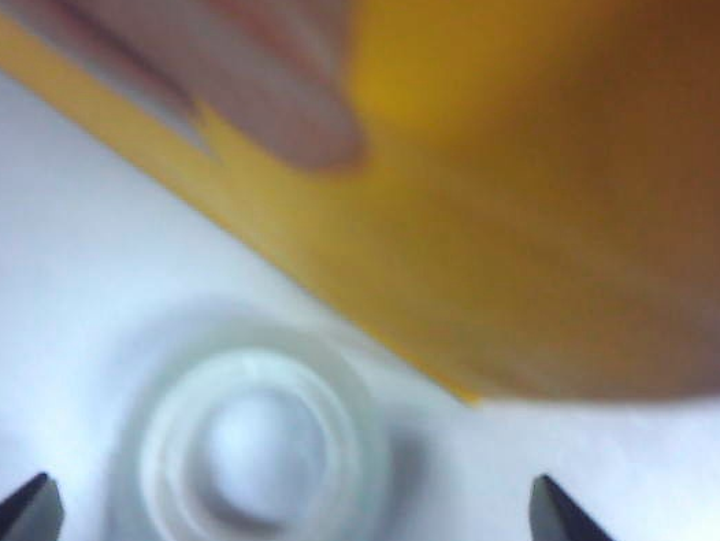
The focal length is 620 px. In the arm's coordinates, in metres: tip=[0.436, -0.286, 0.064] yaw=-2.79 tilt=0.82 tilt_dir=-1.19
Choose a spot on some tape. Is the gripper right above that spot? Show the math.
Tape: pixel (262, 452)
Going straight down, the gripper lands at: (308, 472)
Gap right in the image ≈ -0.009 m
Gap up in the image ≈ 0.003 m
Image right, in the arm's axes = (cos(yaw), sin(yaw)) = (cos(-2.79), sin(-2.79)) = (-0.939, -0.344)
Image up, in the arm's axes = (-sin(yaw), cos(yaw)) = (0.344, -0.939)
Move = gap right × image right + gap up × image up = -0.009 × (-0.939, -0.344) + 0.003 × (0.344, -0.939) = (0.009, 0.000) m
New position = tip + move = (0.436, -0.286) + (0.009, 0.000) = (0.445, -0.286) m
Length of the move = √(0.009² + 0.000²) = 0.009 m
Lined up (within 0.02 m)? 0.009 < 0.02, so yes
